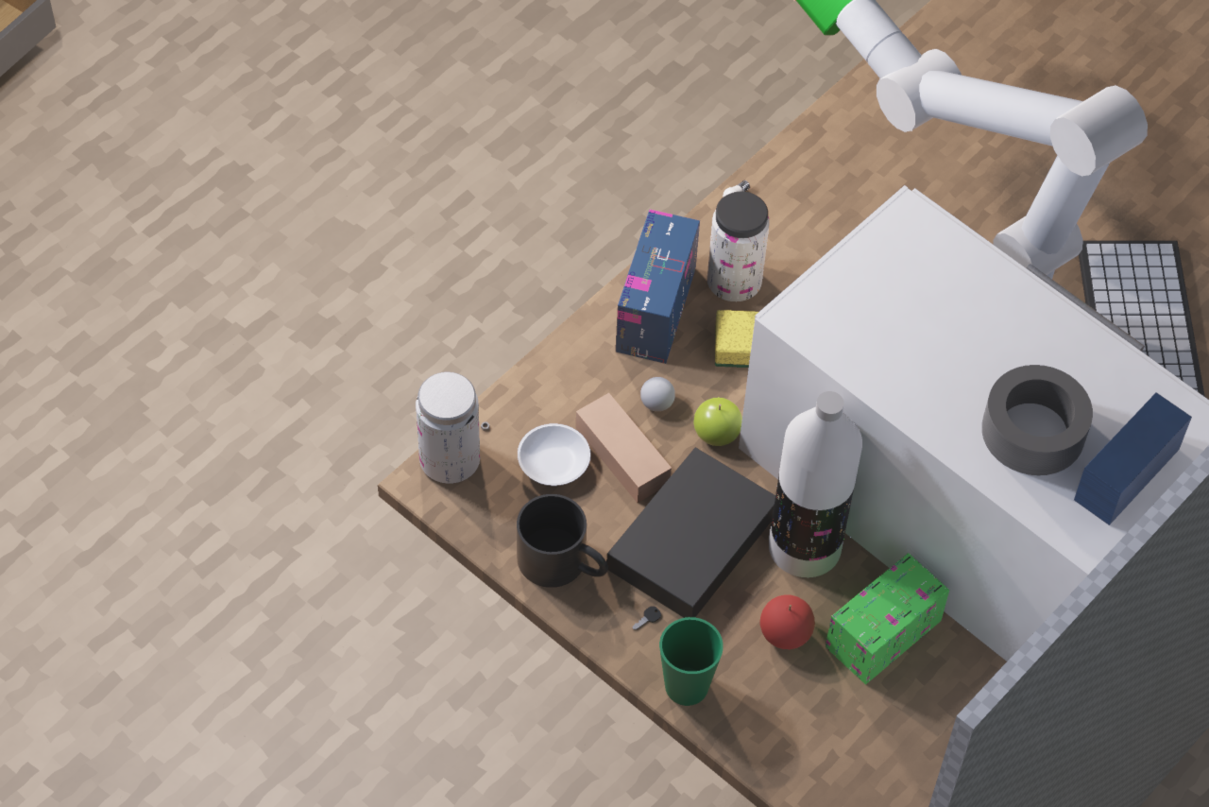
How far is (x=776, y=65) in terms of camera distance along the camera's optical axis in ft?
15.056

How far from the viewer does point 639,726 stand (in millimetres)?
3859

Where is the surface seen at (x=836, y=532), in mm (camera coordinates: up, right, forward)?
(-150, 270, 3003)

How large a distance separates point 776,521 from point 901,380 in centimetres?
24.1

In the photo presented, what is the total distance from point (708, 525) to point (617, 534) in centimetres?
11.5

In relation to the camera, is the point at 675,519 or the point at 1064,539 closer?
the point at 1064,539

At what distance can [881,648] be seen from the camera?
294.2cm

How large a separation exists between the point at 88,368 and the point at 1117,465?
1997 mm

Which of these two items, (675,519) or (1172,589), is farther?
(675,519)

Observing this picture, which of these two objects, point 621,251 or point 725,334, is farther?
point 621,251

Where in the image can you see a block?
[1132, 458]

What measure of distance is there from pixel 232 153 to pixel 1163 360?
72.61 inches

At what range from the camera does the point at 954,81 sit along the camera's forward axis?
306.3 cm

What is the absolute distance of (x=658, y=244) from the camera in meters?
3.215

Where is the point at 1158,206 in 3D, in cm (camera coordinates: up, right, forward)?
(26.0, 73.1, 339.8)

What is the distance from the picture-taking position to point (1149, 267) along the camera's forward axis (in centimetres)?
332.0

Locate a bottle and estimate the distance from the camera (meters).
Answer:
(815, 489), 2.906 meters

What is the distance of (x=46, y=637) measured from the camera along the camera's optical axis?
3.916 m

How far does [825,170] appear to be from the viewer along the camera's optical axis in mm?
3418
